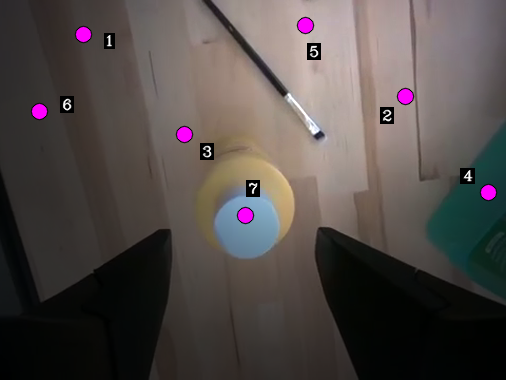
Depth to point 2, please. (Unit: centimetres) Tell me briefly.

Around 29.1 cm.

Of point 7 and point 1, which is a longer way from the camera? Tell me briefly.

Point 1 is deeper.

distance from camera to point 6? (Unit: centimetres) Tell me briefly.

Its depth is about 27.1 cm.

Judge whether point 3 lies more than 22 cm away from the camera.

yes

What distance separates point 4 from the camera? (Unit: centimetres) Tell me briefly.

Estimated at 27.0 cm.

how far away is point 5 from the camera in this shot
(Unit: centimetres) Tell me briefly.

Roughly 27.3 cm from the viewpoint.

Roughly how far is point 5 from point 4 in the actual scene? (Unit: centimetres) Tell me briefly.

The distance is about 18.7 cm.

